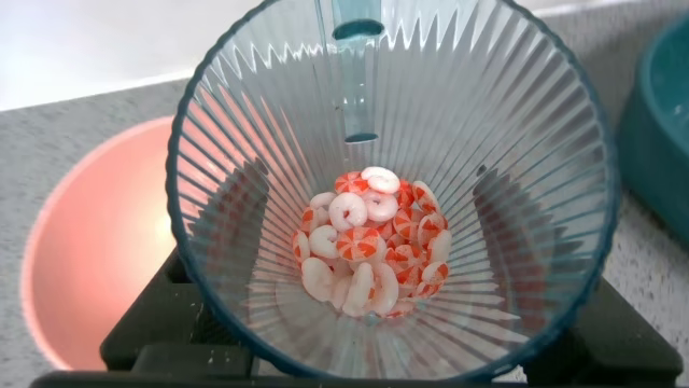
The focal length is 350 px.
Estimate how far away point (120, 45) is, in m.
0.285
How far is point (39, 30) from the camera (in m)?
0.264
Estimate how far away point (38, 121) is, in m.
0.313
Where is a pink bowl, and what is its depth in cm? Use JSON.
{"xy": [97, 268], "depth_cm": 20.8}
